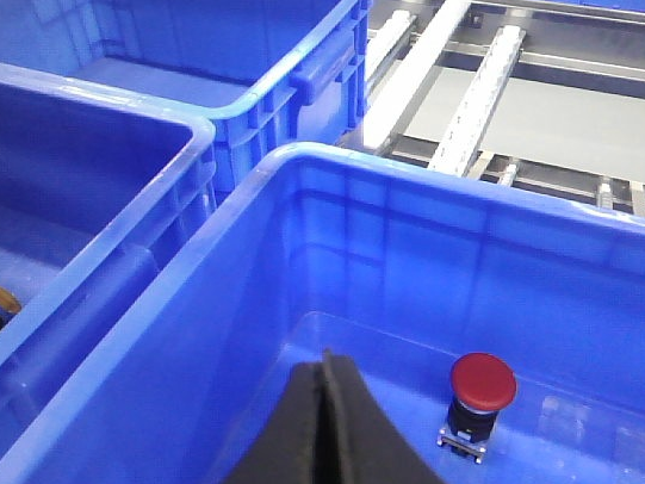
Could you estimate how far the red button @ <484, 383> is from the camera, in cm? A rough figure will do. About 35 cm from the camera.
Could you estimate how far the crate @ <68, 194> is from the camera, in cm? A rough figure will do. About 53 cm from the camera.
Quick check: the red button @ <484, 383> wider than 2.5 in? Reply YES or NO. NO
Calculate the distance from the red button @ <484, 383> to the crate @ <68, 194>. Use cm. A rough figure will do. approx 39 cm
